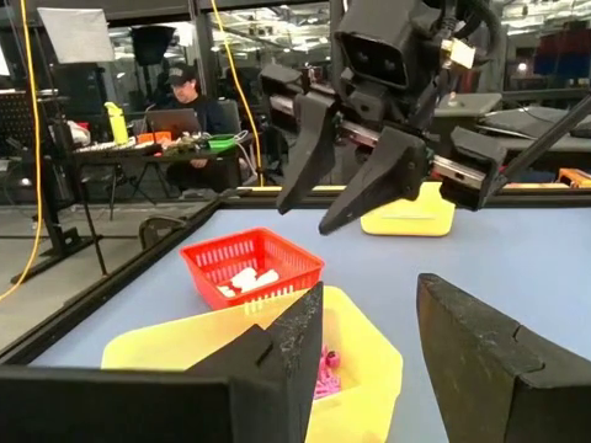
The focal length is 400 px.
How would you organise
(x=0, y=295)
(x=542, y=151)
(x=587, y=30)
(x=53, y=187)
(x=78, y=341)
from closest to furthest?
(x=78, y=341) → (x=542, y=151) → (x=0, y=295) → (x=53, y=187) → (x=587, y=30)

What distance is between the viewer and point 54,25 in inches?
121.36

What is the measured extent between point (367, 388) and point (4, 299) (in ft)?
8.699

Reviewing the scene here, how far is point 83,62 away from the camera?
3.262 meters

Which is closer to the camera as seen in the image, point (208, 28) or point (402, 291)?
point (402, 291)

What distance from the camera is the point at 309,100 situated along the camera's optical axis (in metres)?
0.275

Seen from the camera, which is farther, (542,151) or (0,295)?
(0,295)

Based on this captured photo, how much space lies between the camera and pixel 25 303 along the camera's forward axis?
2242 millimetres

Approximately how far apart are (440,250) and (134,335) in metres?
0.406

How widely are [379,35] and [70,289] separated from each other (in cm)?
254.7

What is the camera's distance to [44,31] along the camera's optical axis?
310.6 cm

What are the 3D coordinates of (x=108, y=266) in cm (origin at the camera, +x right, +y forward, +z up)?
(-116.5, 258.2, -28.3)

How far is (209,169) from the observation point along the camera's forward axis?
253.2cm

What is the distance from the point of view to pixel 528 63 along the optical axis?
313.8cm

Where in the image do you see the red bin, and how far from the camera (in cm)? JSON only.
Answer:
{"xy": [209, 261], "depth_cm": 50.2}

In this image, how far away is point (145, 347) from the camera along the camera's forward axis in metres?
0.315

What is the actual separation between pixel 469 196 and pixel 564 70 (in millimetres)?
3722

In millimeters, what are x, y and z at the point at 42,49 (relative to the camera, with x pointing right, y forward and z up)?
(-1895, 3131, 1291)
